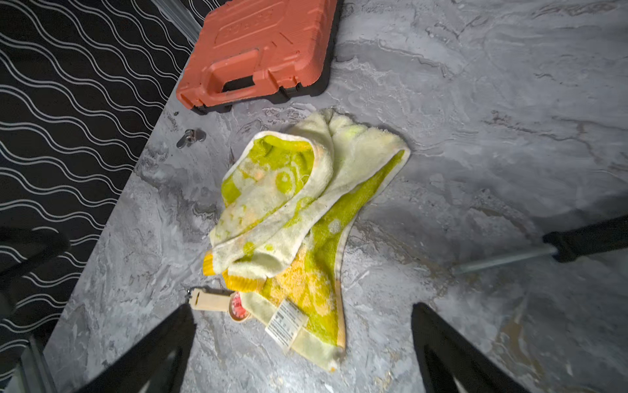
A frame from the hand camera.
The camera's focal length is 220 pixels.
Which lies at a shorter distance from the camera: point (455, 296) or point (109, 104)? point (455, 296)
What's the camera depth reading for point (85, 298)? Roughly is fine. about 40 cm
Give the 3D distance separating point (455, 296) and point (265, 86). Roughly is fine. about 30 cm
camera to point (531, 266) distance pls
Roughly is fine. about 16 cm
Guess how far point (265, 86) is from the lens. Roughly is fine. about 29 cm
How far away from the viewer does point (171, 154) sit? Roughly is fine. about 43 cm
the depth at point (78, 308)? Roughly is fine. about 41 cm
